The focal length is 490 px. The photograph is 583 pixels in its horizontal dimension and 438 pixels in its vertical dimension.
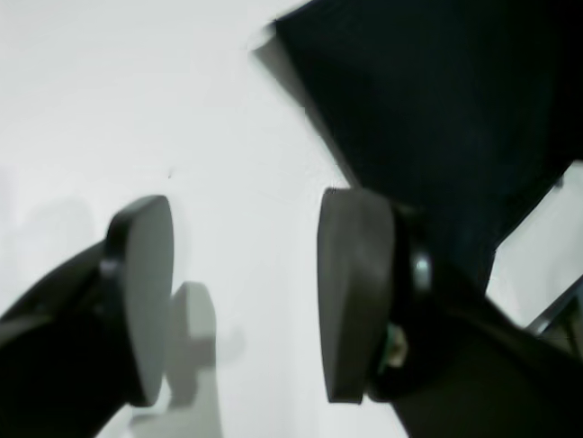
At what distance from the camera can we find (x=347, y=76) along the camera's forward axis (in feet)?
0.91

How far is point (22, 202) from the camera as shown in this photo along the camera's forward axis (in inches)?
7.50

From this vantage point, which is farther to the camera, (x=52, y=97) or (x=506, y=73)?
(x=506, y=73)

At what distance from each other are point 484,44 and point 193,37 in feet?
0.64

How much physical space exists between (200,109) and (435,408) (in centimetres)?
18.6

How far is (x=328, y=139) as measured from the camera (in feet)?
0.87

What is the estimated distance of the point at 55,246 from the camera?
7.68 inches

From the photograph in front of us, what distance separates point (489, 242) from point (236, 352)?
7.19 inches

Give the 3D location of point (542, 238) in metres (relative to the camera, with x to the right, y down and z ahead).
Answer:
(0.169, 0.014, 0.343)

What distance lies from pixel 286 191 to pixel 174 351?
9.6 cm

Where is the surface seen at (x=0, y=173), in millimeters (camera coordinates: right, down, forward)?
(-115, -18, 188)

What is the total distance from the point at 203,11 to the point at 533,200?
244mm

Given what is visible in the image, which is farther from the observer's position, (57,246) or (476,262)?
(476,262)

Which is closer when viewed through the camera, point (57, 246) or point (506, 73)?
point (57, 246)

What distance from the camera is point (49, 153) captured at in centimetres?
19.8

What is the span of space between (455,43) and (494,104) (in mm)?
46

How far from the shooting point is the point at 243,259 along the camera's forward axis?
0.769 ft

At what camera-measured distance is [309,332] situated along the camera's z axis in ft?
0.81

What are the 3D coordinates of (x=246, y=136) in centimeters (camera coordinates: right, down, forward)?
(-2.3, -4.0, 24.3)

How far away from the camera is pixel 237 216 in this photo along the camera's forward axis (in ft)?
0.77

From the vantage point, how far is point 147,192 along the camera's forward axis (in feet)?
0.71
